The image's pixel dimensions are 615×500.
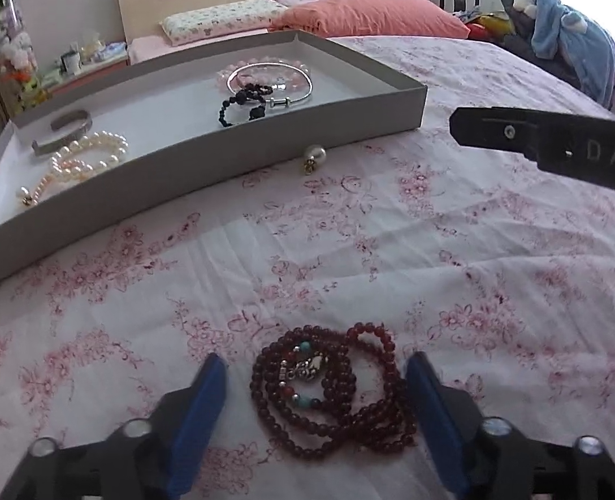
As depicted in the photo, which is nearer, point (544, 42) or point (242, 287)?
point (242, 287)

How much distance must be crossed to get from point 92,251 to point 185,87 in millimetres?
208

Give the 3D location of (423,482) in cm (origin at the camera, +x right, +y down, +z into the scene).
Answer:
(3.9, 7.8, 9.3)

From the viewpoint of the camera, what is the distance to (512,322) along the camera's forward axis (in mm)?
134

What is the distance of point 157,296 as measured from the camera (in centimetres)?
14.4

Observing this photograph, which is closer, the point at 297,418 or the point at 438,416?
the point at 438,416

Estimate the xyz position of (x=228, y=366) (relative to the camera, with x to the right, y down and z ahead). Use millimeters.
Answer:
(-30, 43, 122)

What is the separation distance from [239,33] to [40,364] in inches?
71.37

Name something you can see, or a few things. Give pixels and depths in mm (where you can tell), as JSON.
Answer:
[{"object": "floral bedspread", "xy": [489, 273], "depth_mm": 152}, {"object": "dark red bead necklace", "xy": [333, 398]}, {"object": "grey tray", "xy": [183, 171], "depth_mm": 174}]

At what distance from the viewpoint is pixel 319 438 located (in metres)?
0.105

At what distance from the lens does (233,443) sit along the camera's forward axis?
4.07 inches

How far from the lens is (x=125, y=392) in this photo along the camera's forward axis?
114mm

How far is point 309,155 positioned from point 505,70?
40.9 centimetres

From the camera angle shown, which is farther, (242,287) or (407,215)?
(407,215)

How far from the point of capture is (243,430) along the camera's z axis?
107 mm

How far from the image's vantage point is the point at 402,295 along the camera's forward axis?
0.144m

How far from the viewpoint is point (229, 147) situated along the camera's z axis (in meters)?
0.179

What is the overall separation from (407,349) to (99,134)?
26.4 centimetres
